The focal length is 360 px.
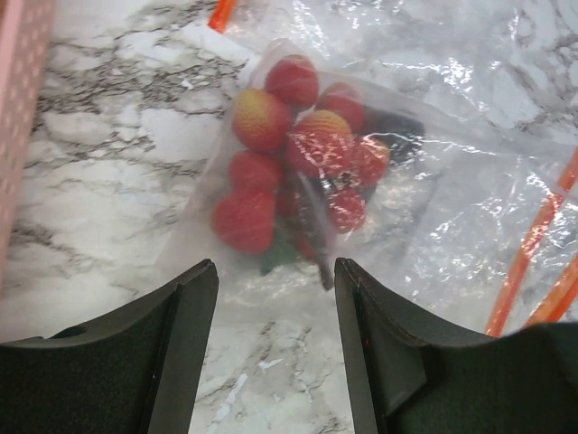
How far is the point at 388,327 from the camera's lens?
0.077 meters

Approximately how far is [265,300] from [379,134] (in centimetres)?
15.0

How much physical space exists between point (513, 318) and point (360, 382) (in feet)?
1.216

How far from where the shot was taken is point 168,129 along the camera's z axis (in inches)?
10.28

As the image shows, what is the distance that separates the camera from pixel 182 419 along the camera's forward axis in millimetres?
101

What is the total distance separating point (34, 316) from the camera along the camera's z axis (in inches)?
8.38

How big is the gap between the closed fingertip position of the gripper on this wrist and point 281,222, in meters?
0.064

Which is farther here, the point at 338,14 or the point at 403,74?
the point at 403,74

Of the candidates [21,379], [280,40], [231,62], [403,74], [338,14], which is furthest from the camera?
[403,74]

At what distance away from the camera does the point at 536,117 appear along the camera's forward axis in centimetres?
45.7

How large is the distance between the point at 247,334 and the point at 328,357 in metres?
0.072

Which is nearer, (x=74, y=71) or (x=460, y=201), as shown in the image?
(x=74, y=71)

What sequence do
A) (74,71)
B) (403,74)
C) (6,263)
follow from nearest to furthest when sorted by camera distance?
(6,263) < (74,71) < (403,74)

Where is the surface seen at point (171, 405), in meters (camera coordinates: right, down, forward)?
(-0.031, 0.048, 0.091)

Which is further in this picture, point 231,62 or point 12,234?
point 231,62

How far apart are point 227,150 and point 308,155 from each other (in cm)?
10.8

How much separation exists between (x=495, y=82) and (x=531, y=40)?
4.61 inches

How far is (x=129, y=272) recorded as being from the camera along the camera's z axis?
0.779ft

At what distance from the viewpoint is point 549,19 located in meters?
0.502

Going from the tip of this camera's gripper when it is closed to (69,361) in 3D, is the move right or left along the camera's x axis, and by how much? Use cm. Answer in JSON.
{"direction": "left", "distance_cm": 2.4}

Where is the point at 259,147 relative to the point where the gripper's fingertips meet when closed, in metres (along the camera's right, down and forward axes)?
(-0.013, -0.064, 0.068)

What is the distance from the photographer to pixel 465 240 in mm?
373

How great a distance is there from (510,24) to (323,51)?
30.8 centimetres

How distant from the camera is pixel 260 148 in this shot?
0.711ft

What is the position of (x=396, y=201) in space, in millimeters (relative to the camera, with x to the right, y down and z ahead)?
(100, -20, 341)

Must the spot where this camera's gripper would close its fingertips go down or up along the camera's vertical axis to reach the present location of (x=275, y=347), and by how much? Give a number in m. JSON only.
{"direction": "down", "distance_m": 0.078}

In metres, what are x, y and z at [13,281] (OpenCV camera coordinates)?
(-0.168, 0.036, 0.211)
